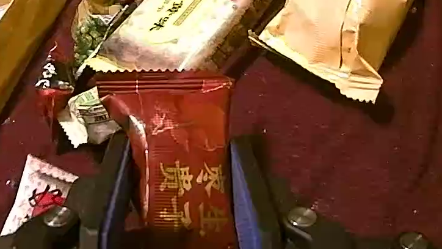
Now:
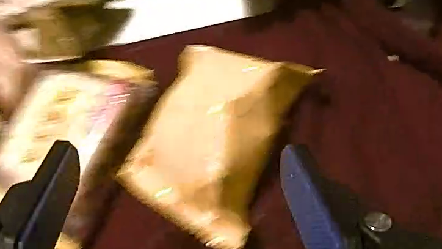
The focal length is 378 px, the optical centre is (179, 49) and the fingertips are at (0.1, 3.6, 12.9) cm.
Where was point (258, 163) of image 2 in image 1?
[391, 27]
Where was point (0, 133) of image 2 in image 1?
[128, 12]
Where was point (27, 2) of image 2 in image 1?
out of view
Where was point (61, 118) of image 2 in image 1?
out of view
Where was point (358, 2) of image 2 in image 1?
out of view
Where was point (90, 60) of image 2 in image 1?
out of view
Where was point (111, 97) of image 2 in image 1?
out of view
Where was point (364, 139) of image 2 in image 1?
out of view
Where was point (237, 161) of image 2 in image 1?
[374, 16]
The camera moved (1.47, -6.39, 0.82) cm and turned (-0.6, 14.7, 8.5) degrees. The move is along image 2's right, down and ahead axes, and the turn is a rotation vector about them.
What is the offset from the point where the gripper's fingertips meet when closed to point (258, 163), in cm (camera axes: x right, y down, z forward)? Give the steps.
Match in image 1: (391, 27)
Lens distortion: significant, but it mostly cancels in the depth
Without the rotation = (391, 27) rotated by (0.6, -14.7, -8.5) degrees = (273, 4)
Parallax in y = 4 - 163 = -159 px
Pixels from centre = 4 - 49 = -45 px
Depth = (focal length · move down - pixels from centre · move ahead) / parallax = (378 · (-6.39) - (-45) · 0.82) / (-159) = (-2415.42 - (-36.9)) / (-159) = -2378.52 / (-159) = 15.0 cm
Right of the camera ≈ 3.3 cm
Down from the camera ≈ 4.8 cm
From the fingertips = (right, down, depth) - fingertips = (3.3, 4.8, 15.0) - (0.1, 3.6, 12.9) = (3.2, 1.2, 2.1) cm
Is that point where the fingertips would close? no
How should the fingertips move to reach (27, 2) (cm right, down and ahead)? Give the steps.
Match in image 1: out of view, so can't triangulate
Depth ≈ 25.5 cm
Right of the camera ≈ -10.9 cm
Down from the camera ≈ -3.3 cm
From the fingertips = (right, down, depth) - fingertips = (-10.9, -3.3, 25.5) - (0.1, 3.6, 12.9) = (-11.0, -6.9, 12.6) cm
Is that point where the fingertips would close? no
